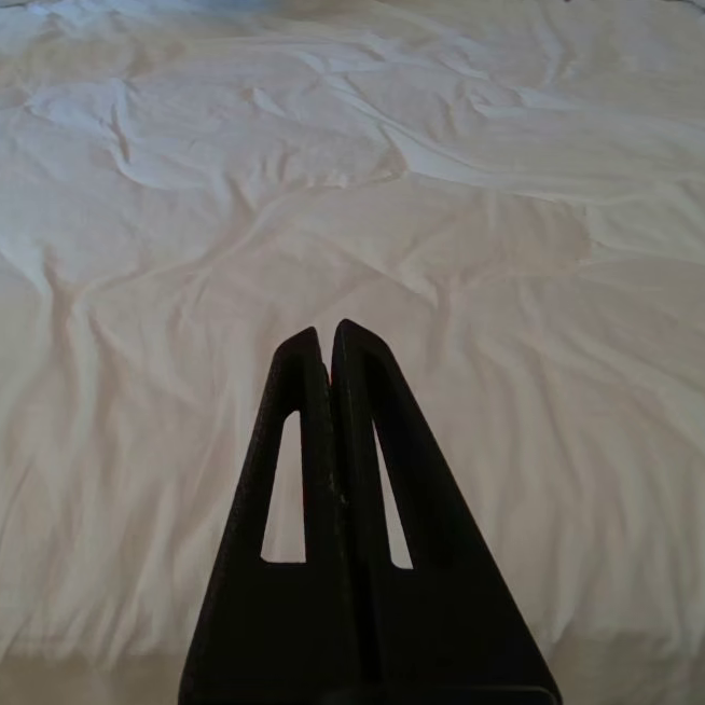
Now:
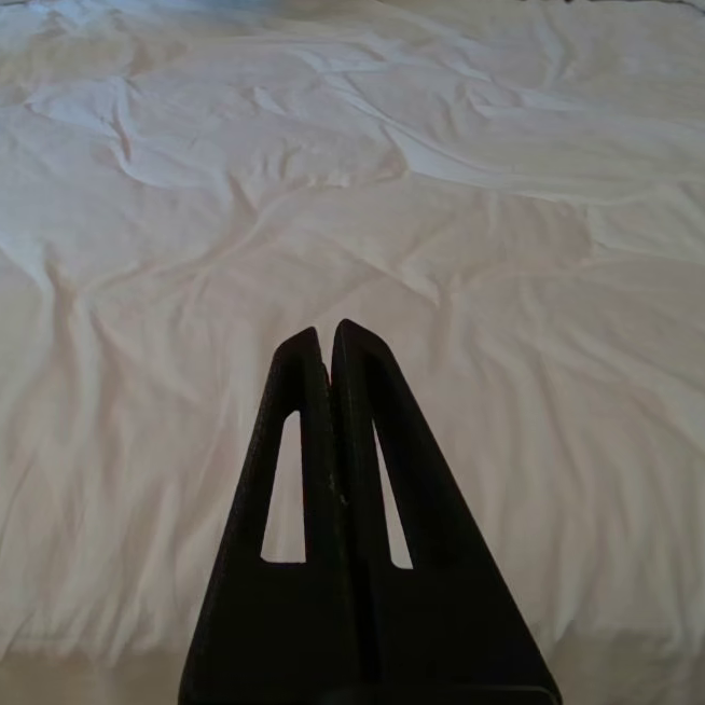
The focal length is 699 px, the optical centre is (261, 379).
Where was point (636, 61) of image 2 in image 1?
[636, 60]
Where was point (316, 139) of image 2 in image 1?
[315, 140]
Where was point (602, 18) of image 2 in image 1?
[601, 17]
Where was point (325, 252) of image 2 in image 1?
[323, 253]
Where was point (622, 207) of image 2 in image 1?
[621, 206]
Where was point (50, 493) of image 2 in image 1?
[48, 495]
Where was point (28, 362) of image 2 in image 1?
[27, 365]
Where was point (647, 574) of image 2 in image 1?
[645, 574]
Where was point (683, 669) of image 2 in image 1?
[682, 670]
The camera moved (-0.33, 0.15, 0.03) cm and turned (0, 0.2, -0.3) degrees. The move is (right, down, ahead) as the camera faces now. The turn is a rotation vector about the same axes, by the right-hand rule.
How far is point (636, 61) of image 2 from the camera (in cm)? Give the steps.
Same point in image 1: (636, 60)
Lens distortion: too large to triangulate
Depth ≈ 91.1 cm
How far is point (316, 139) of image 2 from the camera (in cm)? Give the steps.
Same point in image 1: (315, 140)
Lens distortion: small
With the camera's turn undone = (315, 140) rotated by (0, -0.2, 0.3) degrees = (314, 140)
Disparity in x = 314 - 316 = -2 px, too small to triangulate
Depth ≈ 77.1 cm
